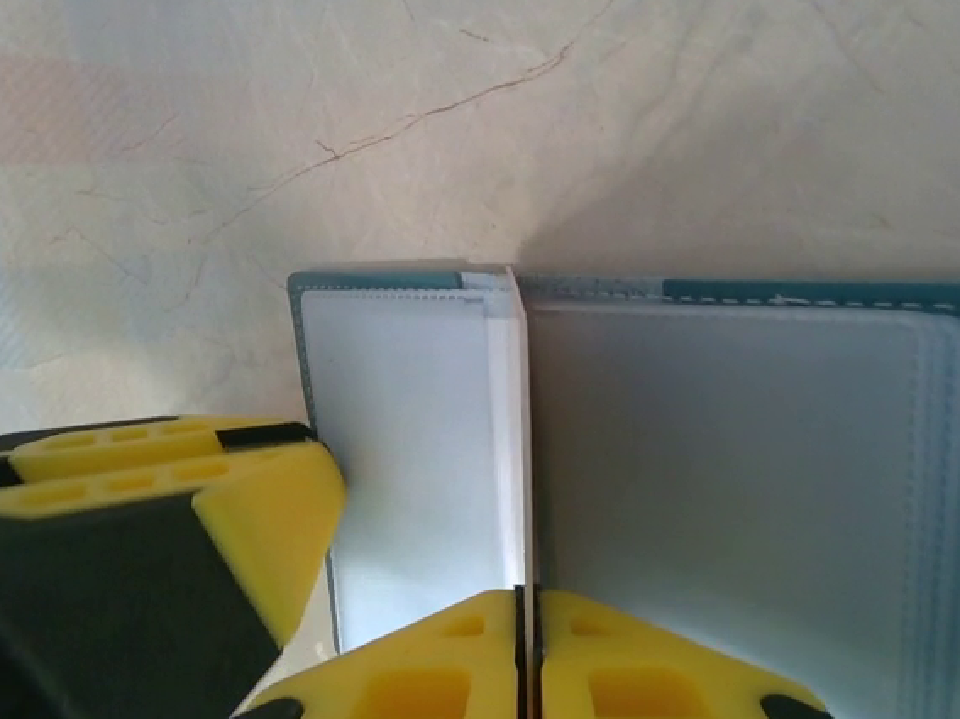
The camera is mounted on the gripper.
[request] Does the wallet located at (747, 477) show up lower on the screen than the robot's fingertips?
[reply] No
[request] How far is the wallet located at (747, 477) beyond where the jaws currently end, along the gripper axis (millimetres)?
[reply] 14 mm
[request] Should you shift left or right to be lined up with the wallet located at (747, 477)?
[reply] Right
